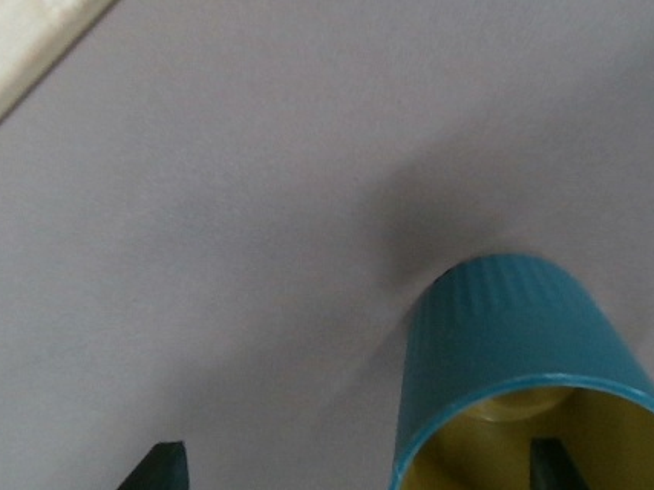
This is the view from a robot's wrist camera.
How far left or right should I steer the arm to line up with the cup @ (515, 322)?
The TCP must translate sideways to align with the cup @ (515, 322), by 4.3 centimeters to the right.
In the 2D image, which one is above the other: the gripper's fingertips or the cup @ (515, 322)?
In the 2D image, the cup @ (515, 322) is above the gripper's fingertips.
